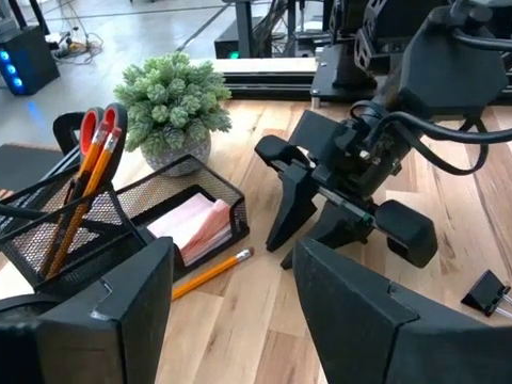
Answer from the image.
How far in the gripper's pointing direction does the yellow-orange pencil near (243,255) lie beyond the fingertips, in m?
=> 0.206 metres
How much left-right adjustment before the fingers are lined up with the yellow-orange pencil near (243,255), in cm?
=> right 2.3 centimetres
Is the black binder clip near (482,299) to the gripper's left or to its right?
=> right
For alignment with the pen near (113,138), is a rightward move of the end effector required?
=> no
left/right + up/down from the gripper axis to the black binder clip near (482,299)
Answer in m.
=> right 0.205 metres and down 0.114 metres
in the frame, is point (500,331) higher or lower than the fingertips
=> lower
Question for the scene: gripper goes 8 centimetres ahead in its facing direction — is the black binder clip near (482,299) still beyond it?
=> yes
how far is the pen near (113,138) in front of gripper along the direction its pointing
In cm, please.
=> 18.2 centimetres
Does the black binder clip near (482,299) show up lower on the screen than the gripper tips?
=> yes
